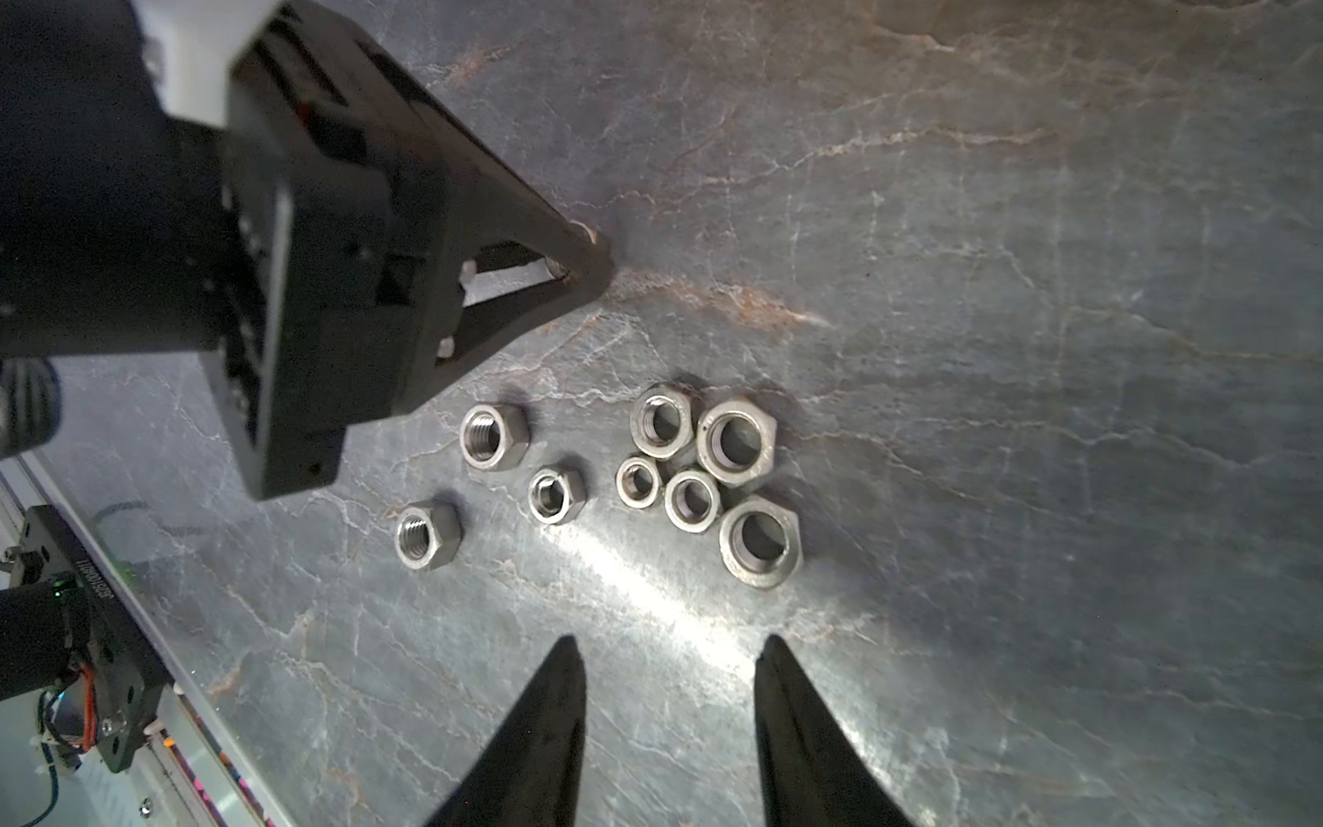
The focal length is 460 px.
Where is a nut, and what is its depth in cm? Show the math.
Location: (760, 558)
Endpoints: (720, 547), (800, 536)
Apparent size = √((800 - 720)² + (547 - 536)²) = 81 px
Real size ≈ 2.3 cm
Depth = focal length × real size / apparent size = 460 × 2.3 / 81 = 13.1 cm
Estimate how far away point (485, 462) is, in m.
0.17
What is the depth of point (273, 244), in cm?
6.6
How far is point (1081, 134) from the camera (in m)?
0.12
